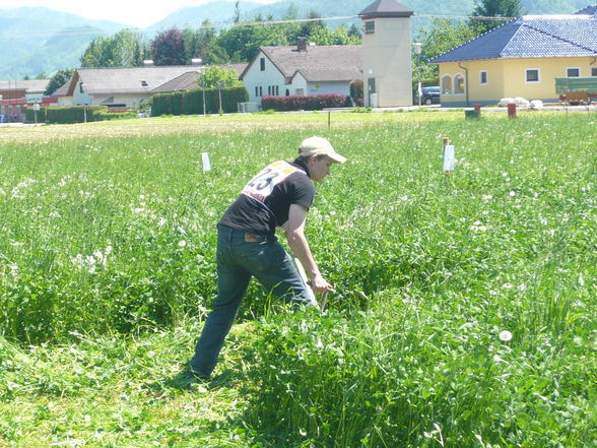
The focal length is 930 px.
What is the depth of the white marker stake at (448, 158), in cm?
1306.2
